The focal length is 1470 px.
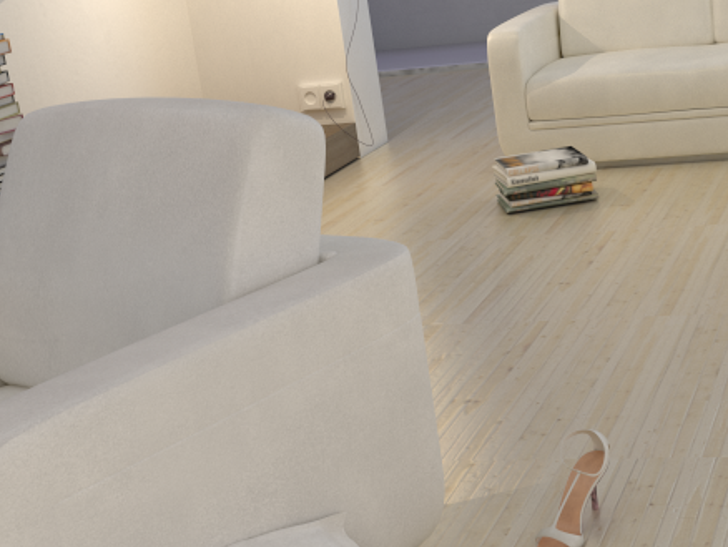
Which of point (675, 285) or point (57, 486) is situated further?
point (675, 285)

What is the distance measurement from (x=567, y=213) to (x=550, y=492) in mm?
2269

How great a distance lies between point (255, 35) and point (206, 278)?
4.34 metres

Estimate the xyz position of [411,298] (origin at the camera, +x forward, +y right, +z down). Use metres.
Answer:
(2.43, 0.08, 0.04)

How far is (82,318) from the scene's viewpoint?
2.53 metres

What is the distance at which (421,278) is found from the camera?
4450mm

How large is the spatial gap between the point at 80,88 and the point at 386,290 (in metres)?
3.71

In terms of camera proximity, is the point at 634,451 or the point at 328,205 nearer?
the point at 634,451

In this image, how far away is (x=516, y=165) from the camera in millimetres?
5080

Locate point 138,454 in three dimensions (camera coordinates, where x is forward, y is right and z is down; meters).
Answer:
(2.01, -0.29, 0.24)

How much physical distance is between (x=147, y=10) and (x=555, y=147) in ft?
6.19

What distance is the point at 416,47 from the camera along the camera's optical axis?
1019 centimetres

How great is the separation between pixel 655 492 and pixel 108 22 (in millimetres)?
3916

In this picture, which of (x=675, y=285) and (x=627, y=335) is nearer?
(x=627, y=335)

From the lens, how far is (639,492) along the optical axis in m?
2.74

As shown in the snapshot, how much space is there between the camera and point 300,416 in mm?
2230

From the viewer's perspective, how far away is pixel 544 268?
14.3 feet

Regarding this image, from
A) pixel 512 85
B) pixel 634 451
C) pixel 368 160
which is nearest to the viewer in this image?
pixel 634 451

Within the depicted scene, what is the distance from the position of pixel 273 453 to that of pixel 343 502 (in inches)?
7.2

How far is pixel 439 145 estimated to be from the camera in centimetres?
657

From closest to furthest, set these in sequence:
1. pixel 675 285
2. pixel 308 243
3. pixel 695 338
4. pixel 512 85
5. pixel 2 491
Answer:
pixel 2 491, pixel 308 243, pixel 695 338, pixel 675 285, pixel 512 85

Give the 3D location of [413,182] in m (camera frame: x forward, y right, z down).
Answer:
(5.87, 0.20, -0.36)

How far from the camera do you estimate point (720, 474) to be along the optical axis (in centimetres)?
276
